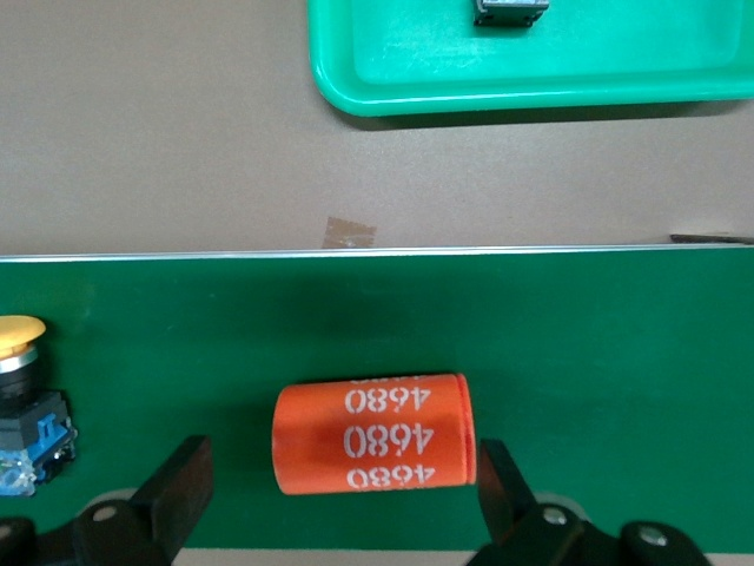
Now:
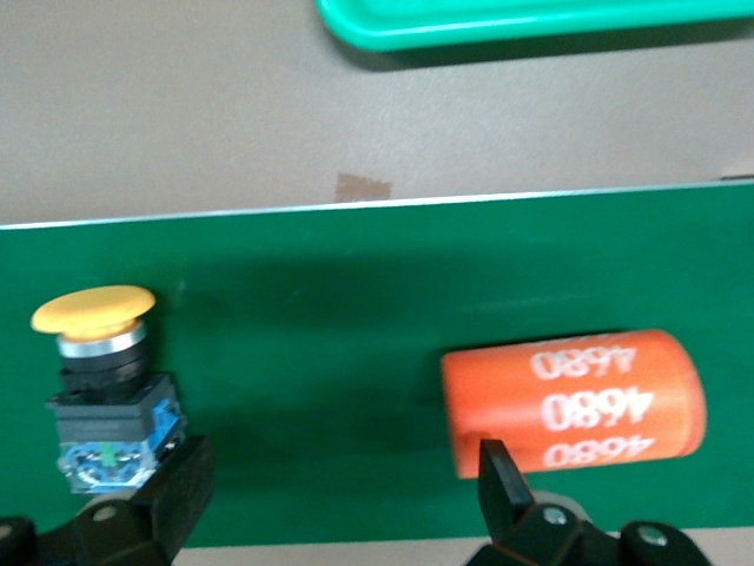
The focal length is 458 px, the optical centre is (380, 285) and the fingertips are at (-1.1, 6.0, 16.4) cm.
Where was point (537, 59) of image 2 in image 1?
[511, 126]
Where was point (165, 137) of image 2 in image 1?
[176, 179]
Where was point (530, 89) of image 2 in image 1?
[503, 151]
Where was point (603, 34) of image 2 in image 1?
[571, 107]
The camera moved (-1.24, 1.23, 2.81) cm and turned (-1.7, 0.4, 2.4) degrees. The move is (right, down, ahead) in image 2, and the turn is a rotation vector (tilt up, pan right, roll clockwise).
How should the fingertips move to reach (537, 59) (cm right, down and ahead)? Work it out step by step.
Match in image 1: (511, 126)
Lens distortion: small
Corrected for the turn = (511, 126) rotated by (1.7, -0.4, -2.4) degrees = (502, 106)
Parallax in y = 106 - 59 = 47 px
Pixels from centre = 106 - 285 = -179 px
Depth = (focal length * move down - pixels from centre * move ahead) / parallax = (458 * 1.23 - (-179) * 2.81) / 47 = (563.34 - (-502.99)) / 47 = 1066.33 / 47 = 22.7 cm
Right of the camera ≈ 7.9 cm
Down from the camera ≈ -11.3 cm
Offset = (right, down, depth) - fingertips = (7.9, -11.3, 22.7) - (-1.1, 6.0, 16.4) = (9.0, -17.3, 6.3) cm
Between the fingers? no
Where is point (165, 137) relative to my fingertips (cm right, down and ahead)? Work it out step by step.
Match in image 1: (176, 179)
Lens distortion: small
Corrected for the turn = (176, 179) rotated by (1.7, -0.4, -2.4) degrees = (166, 173)
Parallax in y = 173 - 137 = 36 px
Pixels from centre = 173 - 285 = -112 px
Depth = (focal length * move down - pixels from centre * move ahead) / parallax = (458 * 1.23 - (-112) * 2.81) / 36 = (563.34 - (-314.72)) / 36 = 878.06 / 36 = 24.4 cm
Right of the camera ≈ -11.6 cm
Down from the camera ≈ -8.0 cm
Offset = (right, down, depth) - fingertips = (-11.6, -8.0, 24.4) - (-1.1, 6.0, 16.4) = (-10.5, -14.0, 8.0) cm
Between the fingers? no
